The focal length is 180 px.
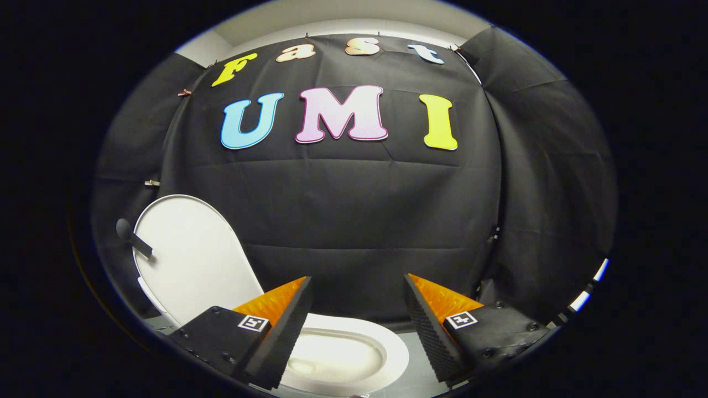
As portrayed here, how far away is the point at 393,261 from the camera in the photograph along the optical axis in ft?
2.319

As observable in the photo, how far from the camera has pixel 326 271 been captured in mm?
695

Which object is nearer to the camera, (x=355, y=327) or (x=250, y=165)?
(x=355, y=327)

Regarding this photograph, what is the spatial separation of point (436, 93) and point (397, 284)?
41.21 inches

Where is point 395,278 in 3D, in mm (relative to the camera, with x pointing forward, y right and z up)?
(715, 158, -359)

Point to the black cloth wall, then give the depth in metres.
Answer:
[354, 221], 0.687 metres

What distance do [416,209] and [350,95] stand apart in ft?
2.033

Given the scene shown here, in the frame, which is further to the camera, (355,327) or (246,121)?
(246,121)

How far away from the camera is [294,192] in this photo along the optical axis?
0.669m

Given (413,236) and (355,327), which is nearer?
(355,327)

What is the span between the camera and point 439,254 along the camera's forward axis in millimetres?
714

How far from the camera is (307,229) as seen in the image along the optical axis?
680mm

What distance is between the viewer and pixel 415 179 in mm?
686

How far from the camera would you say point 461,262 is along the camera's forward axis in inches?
28.60

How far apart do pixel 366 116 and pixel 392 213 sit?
1.505 feet

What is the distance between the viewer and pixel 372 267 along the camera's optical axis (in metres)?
0.704

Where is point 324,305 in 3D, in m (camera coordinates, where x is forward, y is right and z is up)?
(0.711, -0.158, -0.525)

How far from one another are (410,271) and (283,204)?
0.615 m
